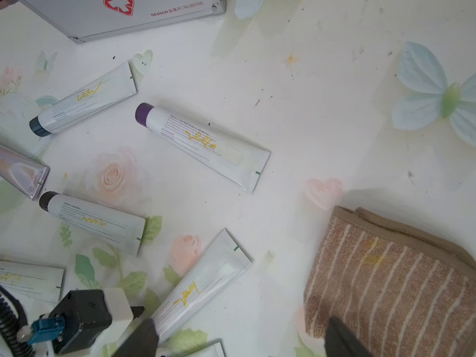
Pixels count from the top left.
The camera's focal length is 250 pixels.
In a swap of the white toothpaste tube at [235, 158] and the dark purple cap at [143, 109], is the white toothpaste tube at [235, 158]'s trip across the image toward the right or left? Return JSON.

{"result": "left"}

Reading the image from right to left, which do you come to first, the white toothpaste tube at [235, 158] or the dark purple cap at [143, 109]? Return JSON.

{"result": "the white toothpaste tube"}

